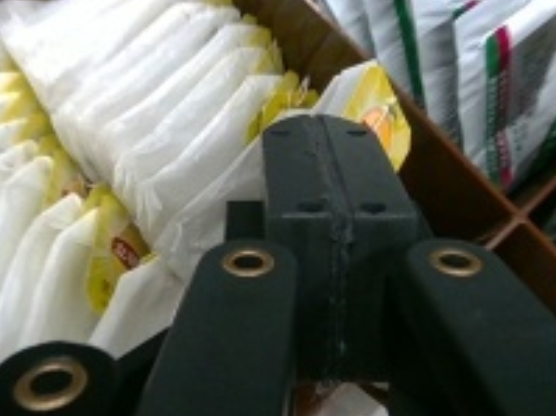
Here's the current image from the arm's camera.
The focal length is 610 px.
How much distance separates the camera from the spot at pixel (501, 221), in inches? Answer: 5.4 in
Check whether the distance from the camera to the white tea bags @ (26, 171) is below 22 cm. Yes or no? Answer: yes
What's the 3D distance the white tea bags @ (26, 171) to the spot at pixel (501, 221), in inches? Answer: 4.4 in
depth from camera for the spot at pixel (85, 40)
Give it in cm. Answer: 15.0 cm
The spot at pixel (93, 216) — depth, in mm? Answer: 147 mm
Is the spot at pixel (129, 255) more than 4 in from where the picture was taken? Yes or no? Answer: yes
